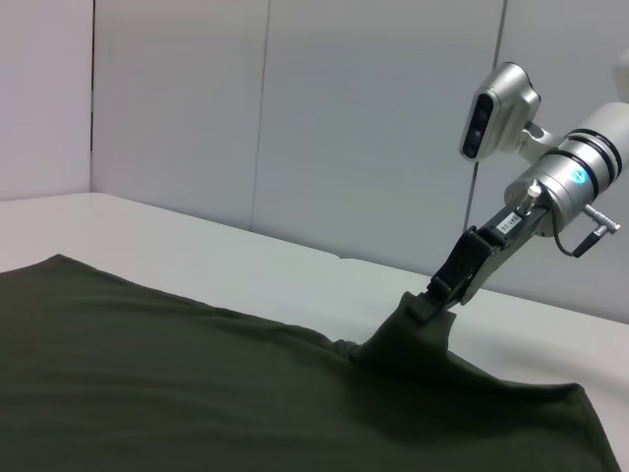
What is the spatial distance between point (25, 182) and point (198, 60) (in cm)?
38.8

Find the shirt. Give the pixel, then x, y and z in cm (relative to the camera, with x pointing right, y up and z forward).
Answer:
(198, 384), at (-9.6, -12.7, 52.4)

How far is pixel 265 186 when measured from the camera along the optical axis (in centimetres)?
105.5

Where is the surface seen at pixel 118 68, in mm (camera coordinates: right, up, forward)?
(-361, 327, 1150)

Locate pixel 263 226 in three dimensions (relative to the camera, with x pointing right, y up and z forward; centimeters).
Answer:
(-8.0, 2.4, 107.4)

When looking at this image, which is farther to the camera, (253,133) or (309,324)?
(253,133)

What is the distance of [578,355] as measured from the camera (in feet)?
2.26

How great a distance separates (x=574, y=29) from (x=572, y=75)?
0.06 metres

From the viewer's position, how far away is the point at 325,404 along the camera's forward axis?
1.685 ft

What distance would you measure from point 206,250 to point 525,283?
47.9 centimetres

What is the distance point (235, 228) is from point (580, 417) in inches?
27.60

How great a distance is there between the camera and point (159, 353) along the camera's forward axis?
0.57 m

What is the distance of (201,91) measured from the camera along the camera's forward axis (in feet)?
3.54

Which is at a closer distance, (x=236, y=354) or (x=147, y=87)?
(x=236, y=354)

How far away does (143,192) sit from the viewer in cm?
118.7

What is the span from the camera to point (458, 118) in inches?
34.35

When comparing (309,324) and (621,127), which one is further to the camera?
(309,324)

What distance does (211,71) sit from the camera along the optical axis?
1.06m
